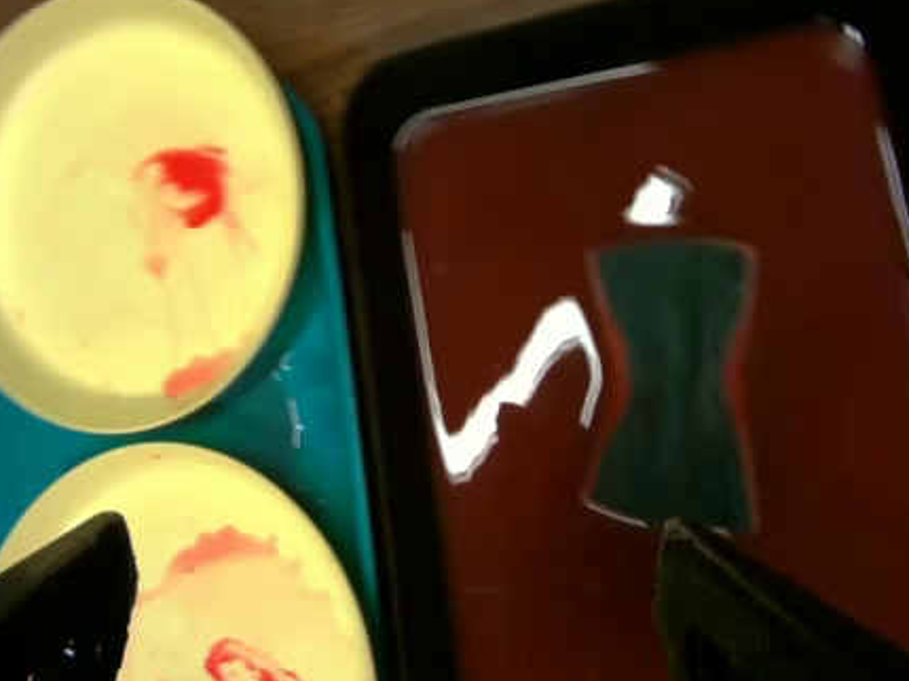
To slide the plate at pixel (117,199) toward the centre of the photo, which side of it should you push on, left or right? Left
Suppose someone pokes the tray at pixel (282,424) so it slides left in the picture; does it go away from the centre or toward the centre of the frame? Away from the centre
